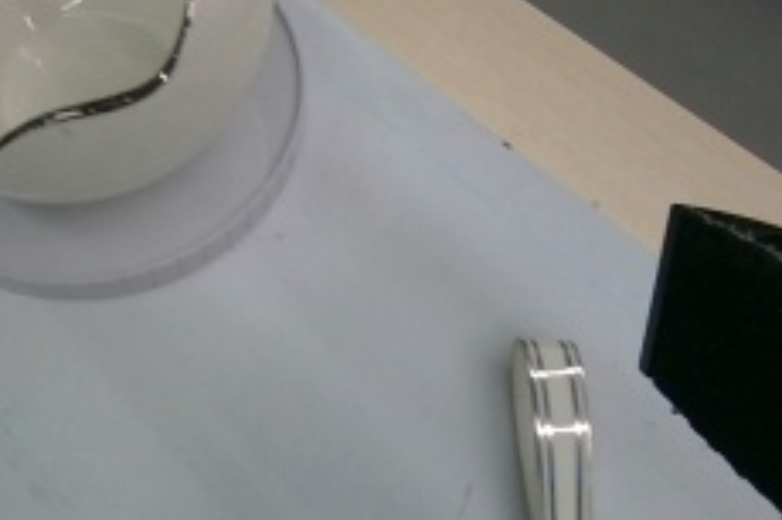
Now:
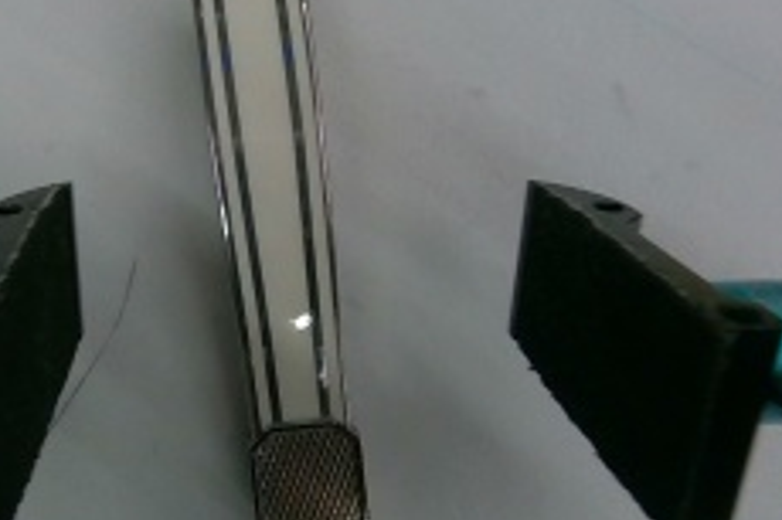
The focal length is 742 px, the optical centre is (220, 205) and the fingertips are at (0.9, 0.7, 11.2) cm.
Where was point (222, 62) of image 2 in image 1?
[544, 405]
